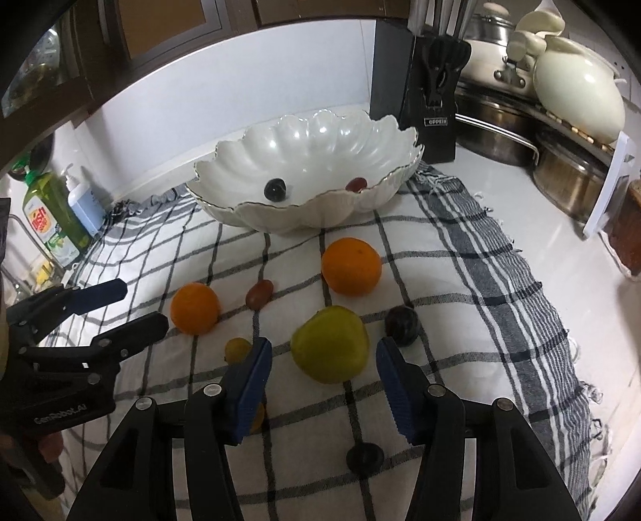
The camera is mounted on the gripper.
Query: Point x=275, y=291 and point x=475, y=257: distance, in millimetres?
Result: 187 mm
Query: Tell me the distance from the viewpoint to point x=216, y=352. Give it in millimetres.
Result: 180 mm
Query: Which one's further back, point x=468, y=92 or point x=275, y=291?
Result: Point x=468, y=92
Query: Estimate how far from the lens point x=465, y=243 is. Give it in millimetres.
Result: 214 mm
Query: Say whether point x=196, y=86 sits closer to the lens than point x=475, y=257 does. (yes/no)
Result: No
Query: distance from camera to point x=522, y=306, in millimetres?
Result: 159 mm
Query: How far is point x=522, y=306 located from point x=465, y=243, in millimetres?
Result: 85 mm
